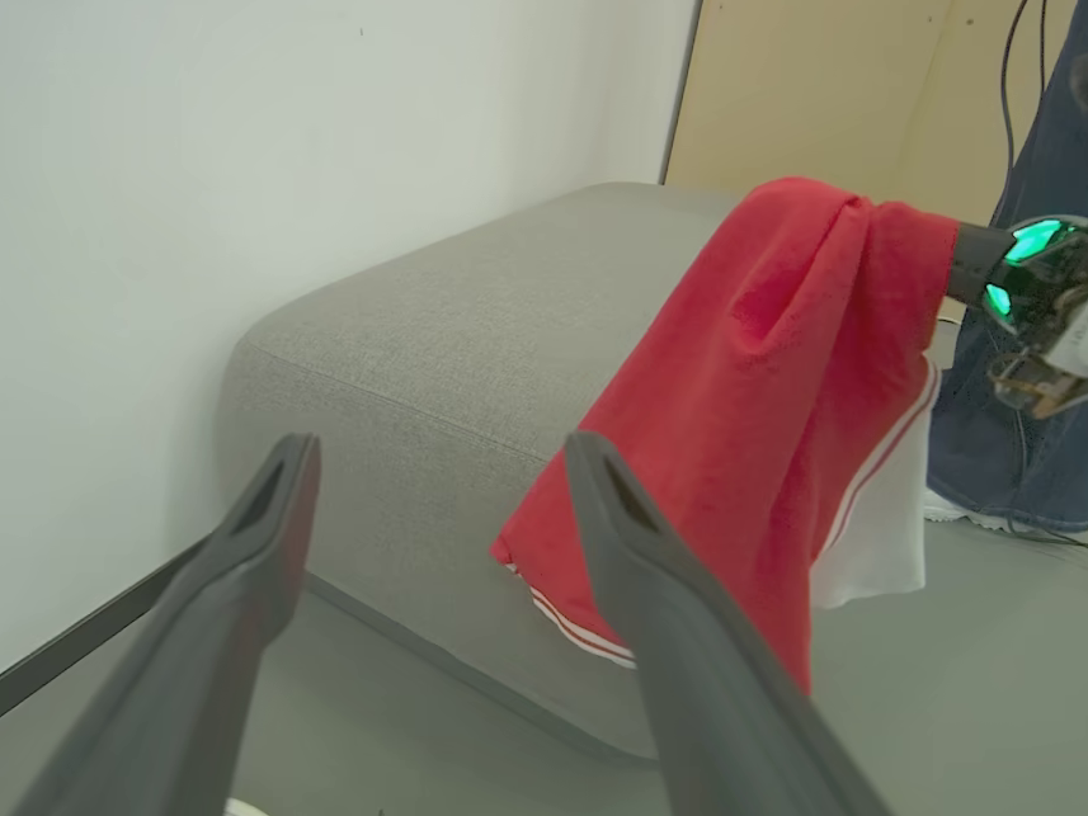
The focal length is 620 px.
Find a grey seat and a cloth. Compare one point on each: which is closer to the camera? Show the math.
Grey seat: pixel (447, 357), depth ≈ 53.2 cm
Cloth: pixel (763, 404), depth ≈ 23.2 cm
Compare the depths: 23.2 < 53.2
Answer: cloth
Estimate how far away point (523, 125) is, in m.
1.07
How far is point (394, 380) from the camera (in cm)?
52.1
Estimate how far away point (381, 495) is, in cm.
51.4
